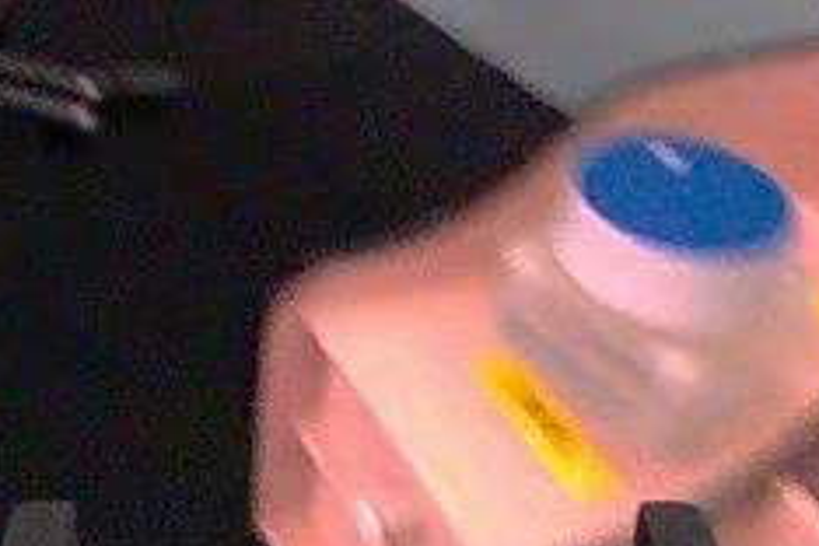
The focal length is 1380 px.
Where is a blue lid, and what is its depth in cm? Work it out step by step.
Location: (677, 194)
Endpoints: (582, 196), (785, 196)
Apparent size = 785 − 582 = 203 px
Actual size ≈ 4.7 cm
Distance from the camera = focal length × actual size ÷ apparent size = 1380 × 4.7 ÷ 203 = 32.0 cm
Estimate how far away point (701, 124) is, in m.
0.391
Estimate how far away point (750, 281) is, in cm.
30.6
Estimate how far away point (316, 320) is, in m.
0.364
